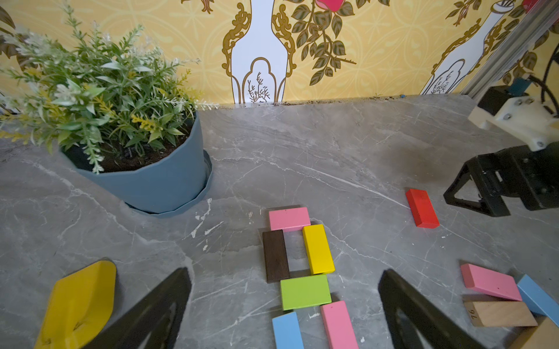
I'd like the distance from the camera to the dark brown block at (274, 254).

0.260 m

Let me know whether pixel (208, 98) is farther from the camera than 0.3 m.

Yes

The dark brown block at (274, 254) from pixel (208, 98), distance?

0.367 m

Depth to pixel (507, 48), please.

0.524 m

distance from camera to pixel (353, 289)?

0.256 m

